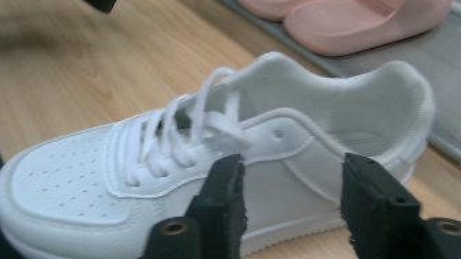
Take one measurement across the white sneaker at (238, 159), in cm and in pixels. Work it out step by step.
True size ≈ 25.3 cm
Endpoints: (2, 230), (433, 101)
Size in pixels = √((433 − 2)² + (230 − 101)²) = 450 px
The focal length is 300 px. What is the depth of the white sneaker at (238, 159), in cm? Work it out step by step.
Distance = focal length × true size / size in pixels = 300 × 25.3 / 450 = 16.9 cm
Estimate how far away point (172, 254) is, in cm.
6.1
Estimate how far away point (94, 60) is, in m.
0.32
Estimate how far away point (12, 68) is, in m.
0.31
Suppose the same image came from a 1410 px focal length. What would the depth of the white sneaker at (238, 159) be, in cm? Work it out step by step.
Distance = focal length × true size / size in pixels = 1410 × 25.3 / 450 = 79.3 cm
